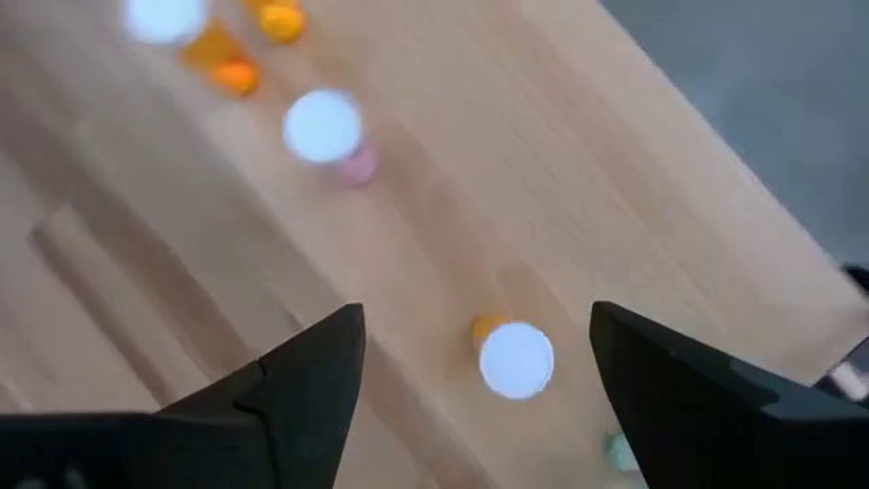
1. Counting items across the picture from one side, which side, right or left, should you count from for the white cap at (518, 357) to be counted before the yellow bottle at (167, 22)?
right
2. If the robot exchanged the positions of the yellow bottle at (167, 22) and the white cap at (518, 357), would the white cap at (518, 357) appear on the left or right of the yellow bottle at (167, 22)?
left
